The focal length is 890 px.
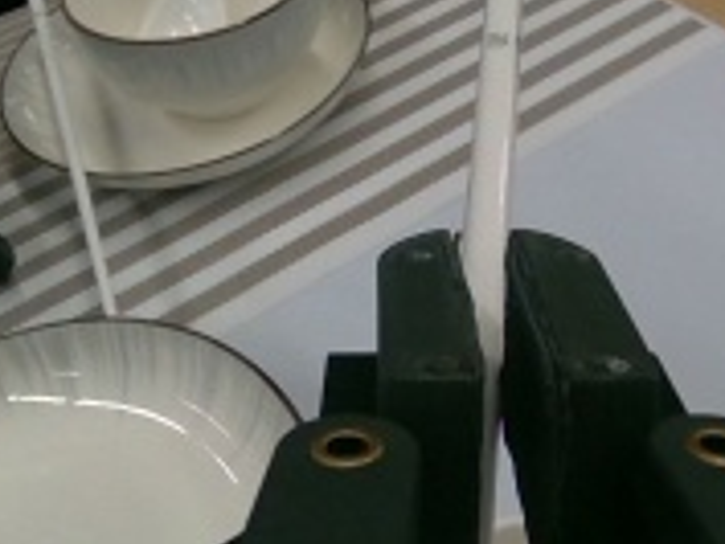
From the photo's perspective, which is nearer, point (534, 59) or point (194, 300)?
point (194, 300)

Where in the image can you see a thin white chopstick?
(489, 149)

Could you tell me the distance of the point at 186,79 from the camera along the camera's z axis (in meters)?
0.374

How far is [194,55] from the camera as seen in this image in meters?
0.362

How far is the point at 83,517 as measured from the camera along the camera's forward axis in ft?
0.976

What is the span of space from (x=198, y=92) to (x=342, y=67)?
7.0 cm

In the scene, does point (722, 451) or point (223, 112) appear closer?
point (722, 451)

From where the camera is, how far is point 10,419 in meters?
0.313

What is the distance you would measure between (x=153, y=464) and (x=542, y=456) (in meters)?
0.244

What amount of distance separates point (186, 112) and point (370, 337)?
13.8cm

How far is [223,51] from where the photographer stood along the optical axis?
364mm

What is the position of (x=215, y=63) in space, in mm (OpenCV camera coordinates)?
(-60, -86, 368)

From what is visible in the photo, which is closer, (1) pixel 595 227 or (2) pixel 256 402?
(2) pixel 256 402

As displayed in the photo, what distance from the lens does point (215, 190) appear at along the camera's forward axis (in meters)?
0.408

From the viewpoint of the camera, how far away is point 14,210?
419 millimetres

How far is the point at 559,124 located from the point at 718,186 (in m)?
0.077

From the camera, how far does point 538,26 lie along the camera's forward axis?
44.9cm

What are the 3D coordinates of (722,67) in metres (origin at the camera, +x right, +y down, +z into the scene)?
(0.169, -0.096, 0.408)
